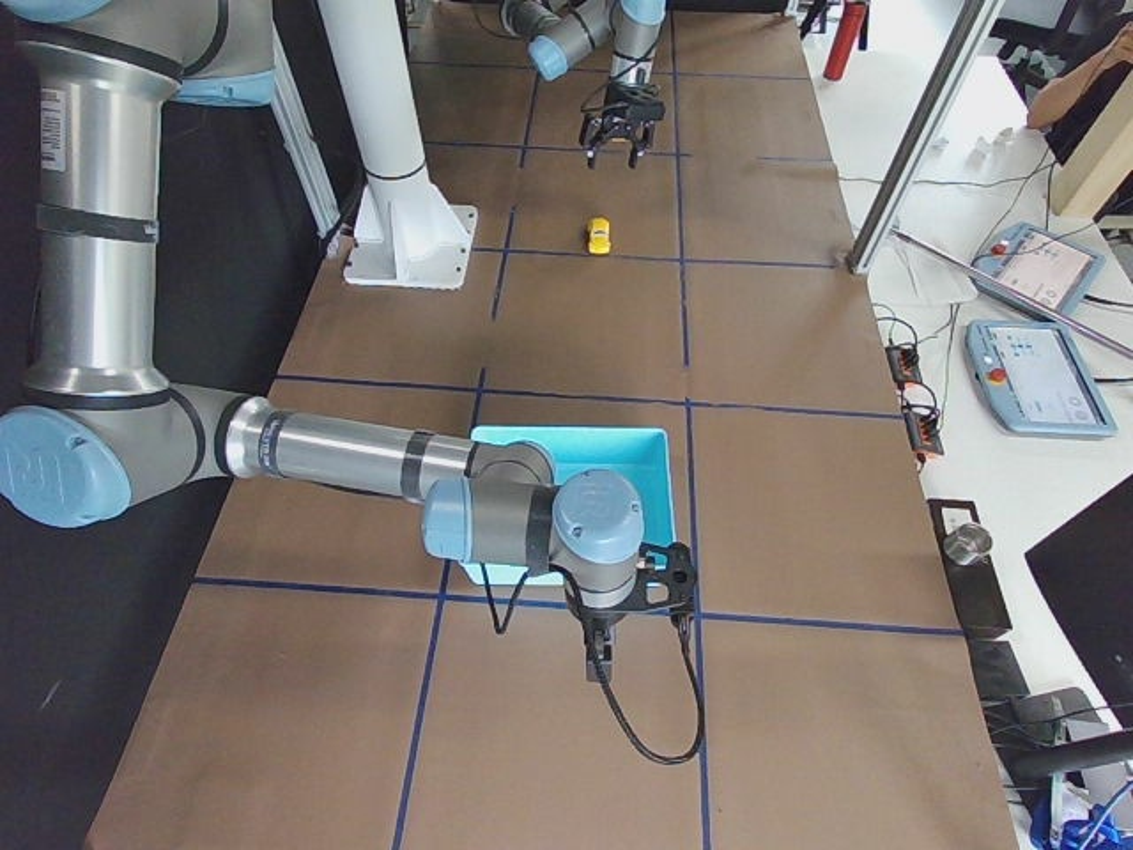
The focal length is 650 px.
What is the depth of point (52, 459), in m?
0.567
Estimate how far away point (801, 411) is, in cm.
122.8
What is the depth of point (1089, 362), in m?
1.419
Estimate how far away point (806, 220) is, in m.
1.551
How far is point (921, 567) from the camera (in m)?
1.055
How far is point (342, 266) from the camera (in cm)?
144.5
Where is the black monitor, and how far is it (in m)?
(1082, 574), 0.909 m
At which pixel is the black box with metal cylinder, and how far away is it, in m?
(965, 540), 1.088 m
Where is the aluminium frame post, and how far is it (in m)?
(948, 80), 1.088 m
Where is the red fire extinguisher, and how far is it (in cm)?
(841, 48), 204.4 cm
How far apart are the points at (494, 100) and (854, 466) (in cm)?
139.1
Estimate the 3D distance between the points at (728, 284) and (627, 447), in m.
0.514
